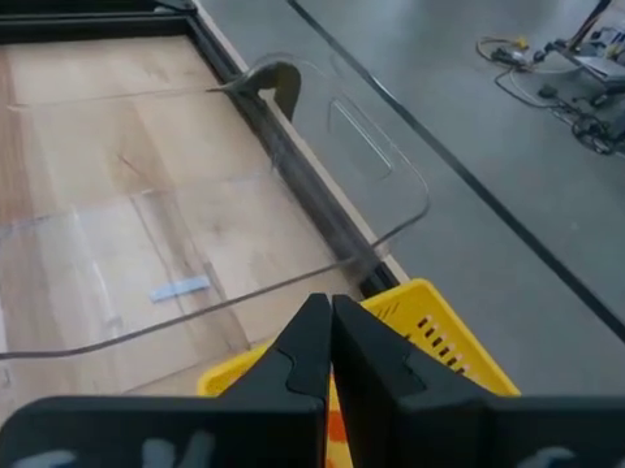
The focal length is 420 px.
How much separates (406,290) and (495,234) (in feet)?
5.117

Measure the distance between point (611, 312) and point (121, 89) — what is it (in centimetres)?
175.6

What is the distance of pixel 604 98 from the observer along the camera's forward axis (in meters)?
2.643

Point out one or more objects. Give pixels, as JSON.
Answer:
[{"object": "orange strip", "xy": [333, 423]}]

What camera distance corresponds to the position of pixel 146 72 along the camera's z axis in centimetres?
42.4

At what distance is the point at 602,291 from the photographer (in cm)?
161.9

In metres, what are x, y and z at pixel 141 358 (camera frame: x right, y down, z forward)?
(-0.101, 0.073, 0.244)

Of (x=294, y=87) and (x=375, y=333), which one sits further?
(x=294, y=87)

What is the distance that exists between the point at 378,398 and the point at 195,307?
0.226 metres

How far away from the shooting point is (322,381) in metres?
0.063

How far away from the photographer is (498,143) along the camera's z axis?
211.8 centimetres

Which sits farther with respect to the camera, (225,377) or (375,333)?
(225,377)

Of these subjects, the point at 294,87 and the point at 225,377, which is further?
the point at 294,87

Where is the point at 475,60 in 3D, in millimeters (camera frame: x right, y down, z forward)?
(1002, -1071, 2669)

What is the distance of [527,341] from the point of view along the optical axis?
138.1 centimetres

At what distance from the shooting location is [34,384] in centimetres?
22.1

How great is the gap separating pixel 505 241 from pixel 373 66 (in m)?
1.197

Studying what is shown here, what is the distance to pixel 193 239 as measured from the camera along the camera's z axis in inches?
12.14
